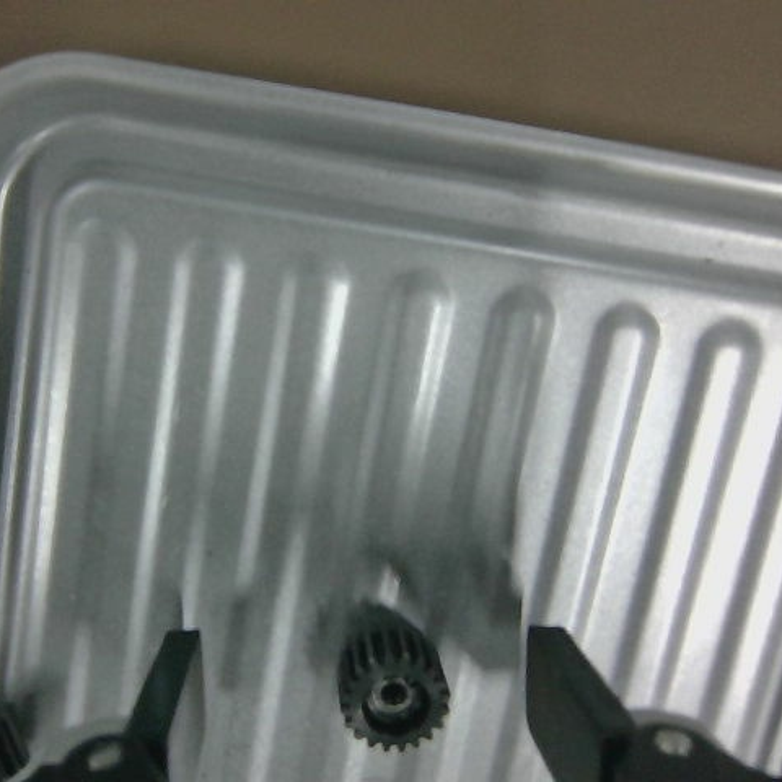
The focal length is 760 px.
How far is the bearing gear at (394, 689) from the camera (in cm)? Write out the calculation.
Actual size ~ 2.5 cm
Endpoints: (394, 613), (394, 746)
Apparent size = 746 - 613 = 133 px
Depth = focal length * actual size / apparent size = 760 * 2.5 / 133 = 14.3 cm
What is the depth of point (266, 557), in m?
0.155
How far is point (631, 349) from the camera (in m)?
0.148
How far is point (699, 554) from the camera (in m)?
0.155
